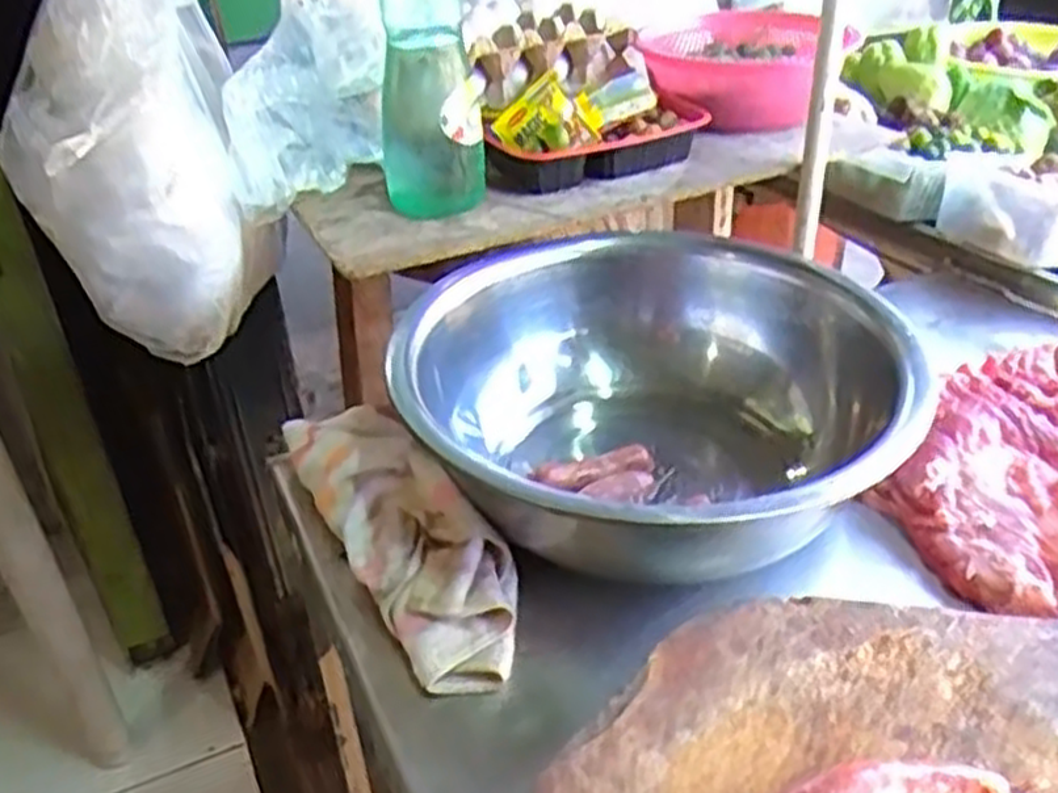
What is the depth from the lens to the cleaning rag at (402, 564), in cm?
69.0
